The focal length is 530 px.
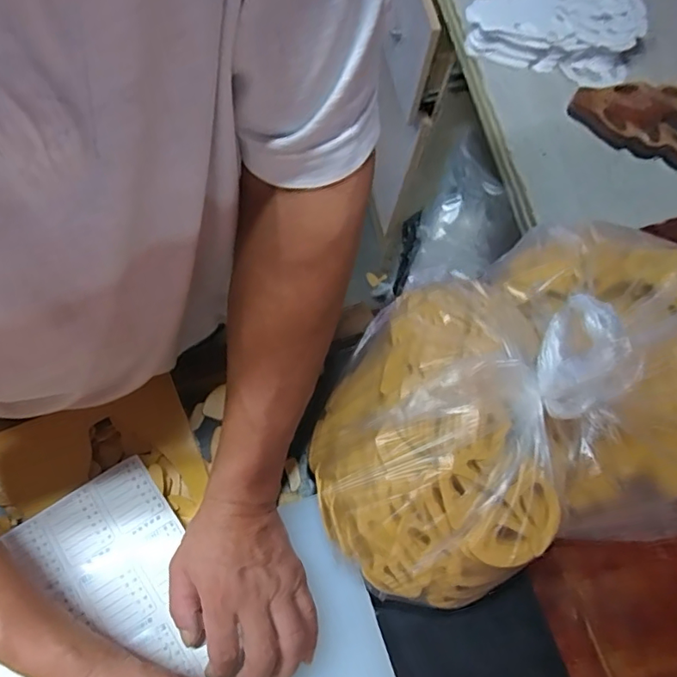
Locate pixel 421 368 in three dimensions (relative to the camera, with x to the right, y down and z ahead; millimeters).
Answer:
(63, 29, 438)

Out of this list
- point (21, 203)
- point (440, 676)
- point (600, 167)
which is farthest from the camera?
point (600, 167)

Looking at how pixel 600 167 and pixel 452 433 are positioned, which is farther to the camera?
pixel 600 167

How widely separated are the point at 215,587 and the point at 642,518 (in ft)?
1.205

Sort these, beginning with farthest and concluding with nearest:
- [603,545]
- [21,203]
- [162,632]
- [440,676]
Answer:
[603,545]
[440,676]
[162,632]
[21,203]

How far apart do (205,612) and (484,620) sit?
25.1 cm

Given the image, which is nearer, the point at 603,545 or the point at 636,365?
the point at 636,365

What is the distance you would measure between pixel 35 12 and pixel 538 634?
52.4cm

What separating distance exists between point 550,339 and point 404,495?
0.514 ft

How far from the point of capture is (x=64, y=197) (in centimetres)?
25.0

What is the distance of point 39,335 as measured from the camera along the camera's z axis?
0.294 meters

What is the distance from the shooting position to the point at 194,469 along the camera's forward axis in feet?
1.538

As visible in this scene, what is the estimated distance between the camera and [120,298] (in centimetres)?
31.6

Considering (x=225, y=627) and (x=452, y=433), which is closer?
(x=225, y=627)

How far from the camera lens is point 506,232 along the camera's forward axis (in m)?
1.190

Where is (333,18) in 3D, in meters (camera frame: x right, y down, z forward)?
(-0.006, -0.135, 0.271)

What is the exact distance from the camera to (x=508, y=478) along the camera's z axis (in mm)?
397

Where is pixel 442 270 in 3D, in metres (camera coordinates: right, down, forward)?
(0.210, -0.124, 1.221)

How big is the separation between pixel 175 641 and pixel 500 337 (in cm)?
35.9

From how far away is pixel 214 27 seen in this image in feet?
0.804

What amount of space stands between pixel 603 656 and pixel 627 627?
0.111 ft

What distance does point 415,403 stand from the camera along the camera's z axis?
0.413 m

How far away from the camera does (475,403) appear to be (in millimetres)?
405
